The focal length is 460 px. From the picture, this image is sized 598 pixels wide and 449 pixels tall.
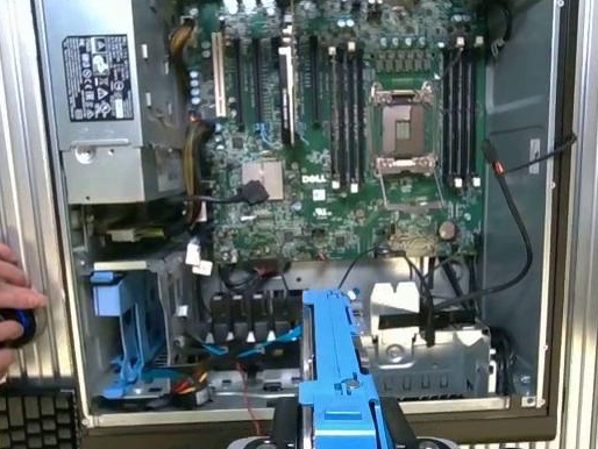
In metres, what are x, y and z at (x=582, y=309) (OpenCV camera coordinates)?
(0.355, 0.107, 0.562)

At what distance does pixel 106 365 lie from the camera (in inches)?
16.75

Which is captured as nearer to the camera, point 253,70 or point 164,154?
point 164,154

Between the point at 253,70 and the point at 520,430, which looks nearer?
the point at 520,430

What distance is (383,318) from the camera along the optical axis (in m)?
0.43

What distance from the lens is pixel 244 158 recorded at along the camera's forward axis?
51.3cm

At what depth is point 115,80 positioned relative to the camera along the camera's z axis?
1.173ft

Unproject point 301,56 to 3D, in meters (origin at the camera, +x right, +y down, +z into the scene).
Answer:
(0.003, -0.180, 0.496)

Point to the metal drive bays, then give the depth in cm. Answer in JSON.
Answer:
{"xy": [432, 351], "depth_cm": 45.6}

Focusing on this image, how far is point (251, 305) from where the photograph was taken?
45.8cm

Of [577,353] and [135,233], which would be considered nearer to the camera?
[135,233]

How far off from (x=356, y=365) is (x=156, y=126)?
1.056 feet

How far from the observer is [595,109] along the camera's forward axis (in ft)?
1.74

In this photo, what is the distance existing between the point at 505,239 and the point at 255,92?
304mm

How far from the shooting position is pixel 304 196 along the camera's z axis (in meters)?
0.52

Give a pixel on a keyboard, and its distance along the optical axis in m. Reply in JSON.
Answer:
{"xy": [37, 444], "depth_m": 0.540}

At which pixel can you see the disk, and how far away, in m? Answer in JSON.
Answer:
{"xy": [339, 351], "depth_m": 0.150}

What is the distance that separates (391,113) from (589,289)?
1.092ft

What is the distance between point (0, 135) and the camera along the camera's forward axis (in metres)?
0.53

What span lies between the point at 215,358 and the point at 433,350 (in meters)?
0.22
